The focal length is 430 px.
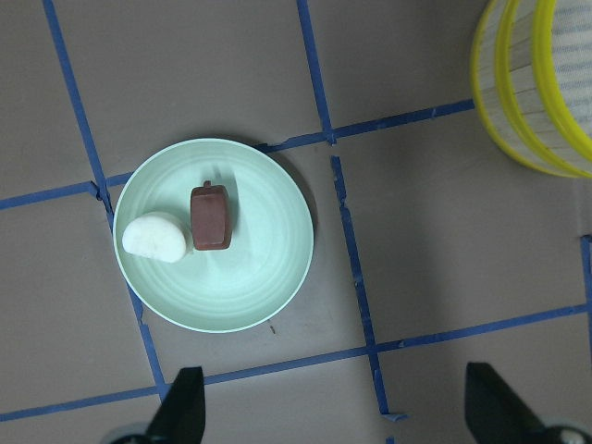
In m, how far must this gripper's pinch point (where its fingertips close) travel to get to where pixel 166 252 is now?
0.292

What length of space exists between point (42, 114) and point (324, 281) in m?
0.337

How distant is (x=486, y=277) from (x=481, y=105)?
18.0cm

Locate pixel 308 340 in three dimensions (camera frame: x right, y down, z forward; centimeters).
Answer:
(1.1, 13.0, 47.7)

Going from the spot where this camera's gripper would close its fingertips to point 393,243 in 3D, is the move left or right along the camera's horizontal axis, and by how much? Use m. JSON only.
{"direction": "right", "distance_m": 0.088}

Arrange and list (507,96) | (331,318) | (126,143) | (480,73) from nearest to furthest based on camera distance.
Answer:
(507,96) < (480,73) < (126,143) < (331,318)

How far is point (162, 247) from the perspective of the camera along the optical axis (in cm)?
41.3

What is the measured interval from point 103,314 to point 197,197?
0.188 m

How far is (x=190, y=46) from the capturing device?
1.378 feet

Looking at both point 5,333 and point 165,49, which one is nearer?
point 165,49

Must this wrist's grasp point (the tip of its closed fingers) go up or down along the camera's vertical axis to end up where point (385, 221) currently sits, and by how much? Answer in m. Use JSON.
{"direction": "up", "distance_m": 0.060}

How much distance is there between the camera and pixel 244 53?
0.421m

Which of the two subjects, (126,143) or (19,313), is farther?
(19,313)

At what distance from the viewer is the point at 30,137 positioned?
43.8cm

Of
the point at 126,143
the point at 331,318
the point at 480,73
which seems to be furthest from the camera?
the point at 331,318

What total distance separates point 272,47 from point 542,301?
0.390 meters

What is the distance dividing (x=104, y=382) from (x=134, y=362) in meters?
0.045

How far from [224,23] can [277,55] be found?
2.35 inches

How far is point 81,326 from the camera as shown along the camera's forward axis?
1.563ft

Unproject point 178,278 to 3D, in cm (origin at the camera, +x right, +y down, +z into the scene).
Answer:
(-12.8, 5.9, 45.9)

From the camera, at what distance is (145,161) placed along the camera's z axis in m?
0.442

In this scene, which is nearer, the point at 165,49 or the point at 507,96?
the point at 507,96

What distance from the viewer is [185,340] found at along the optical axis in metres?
0.478

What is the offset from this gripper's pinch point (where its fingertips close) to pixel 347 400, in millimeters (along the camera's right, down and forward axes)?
(43, 145, 329)

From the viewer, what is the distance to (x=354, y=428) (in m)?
0.496

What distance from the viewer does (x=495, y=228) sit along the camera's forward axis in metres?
0.451

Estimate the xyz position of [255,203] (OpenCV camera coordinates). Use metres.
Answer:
(-0.044, -0.020, 0.444)
